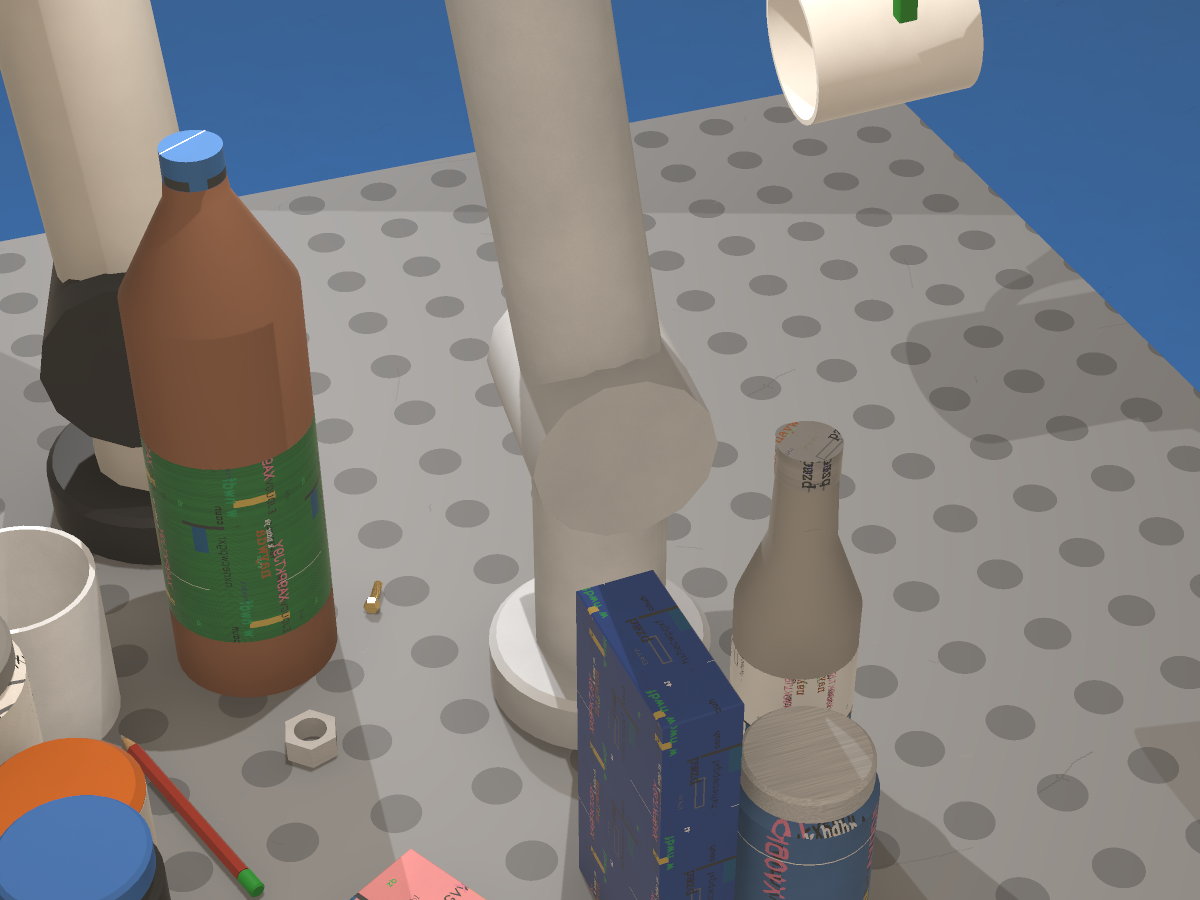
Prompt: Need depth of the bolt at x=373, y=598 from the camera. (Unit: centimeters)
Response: I'd say 119.8 cm.

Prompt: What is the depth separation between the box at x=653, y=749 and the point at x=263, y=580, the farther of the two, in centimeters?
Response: It's 20.9 cm farther away.

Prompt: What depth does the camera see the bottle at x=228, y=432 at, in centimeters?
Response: Roughly 103.9 cm.

